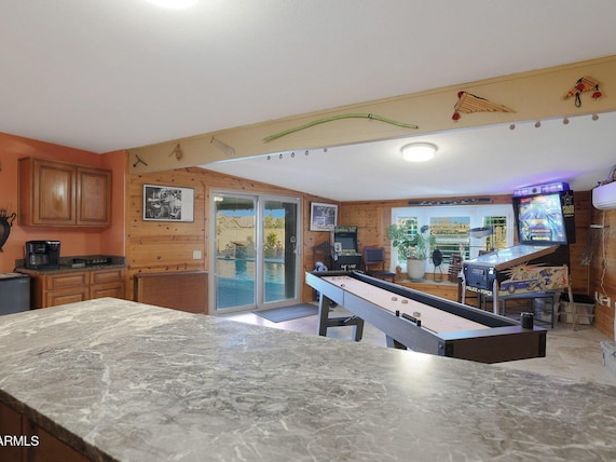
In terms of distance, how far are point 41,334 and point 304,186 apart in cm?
480

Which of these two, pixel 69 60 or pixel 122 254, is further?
pixel 122 254

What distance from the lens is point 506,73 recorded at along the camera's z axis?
2.08m

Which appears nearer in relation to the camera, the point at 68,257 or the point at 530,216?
the point at 68,257

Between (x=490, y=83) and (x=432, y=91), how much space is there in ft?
1.14

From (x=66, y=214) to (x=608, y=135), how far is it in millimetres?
5602

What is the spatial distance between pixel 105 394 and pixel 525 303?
248 inches

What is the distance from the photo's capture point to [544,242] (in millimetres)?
4896

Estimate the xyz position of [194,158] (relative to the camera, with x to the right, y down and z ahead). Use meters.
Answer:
(-1.21, -0.78, 3.61)

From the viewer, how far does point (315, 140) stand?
2768 mm

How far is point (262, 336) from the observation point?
127cm

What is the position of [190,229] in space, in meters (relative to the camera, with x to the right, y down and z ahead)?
(-1.70, -0.02, 4.88)

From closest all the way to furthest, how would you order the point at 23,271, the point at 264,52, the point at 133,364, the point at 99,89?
the point at 133,364
the point at 264,52
the point at 99,89
the point at 23,271

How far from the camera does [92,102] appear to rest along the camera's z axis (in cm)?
264

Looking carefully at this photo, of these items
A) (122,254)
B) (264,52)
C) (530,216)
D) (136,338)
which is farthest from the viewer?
(530,216)

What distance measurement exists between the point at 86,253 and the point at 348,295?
3427mm

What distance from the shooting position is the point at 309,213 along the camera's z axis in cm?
644

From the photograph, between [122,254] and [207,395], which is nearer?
[207,395]

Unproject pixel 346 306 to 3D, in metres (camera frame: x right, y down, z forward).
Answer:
(0.36, 0.70, 3.15)

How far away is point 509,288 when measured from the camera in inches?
174

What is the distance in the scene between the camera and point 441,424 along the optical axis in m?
0.70

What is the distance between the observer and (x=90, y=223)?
4.08 metres

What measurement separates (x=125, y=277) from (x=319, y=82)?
335cm
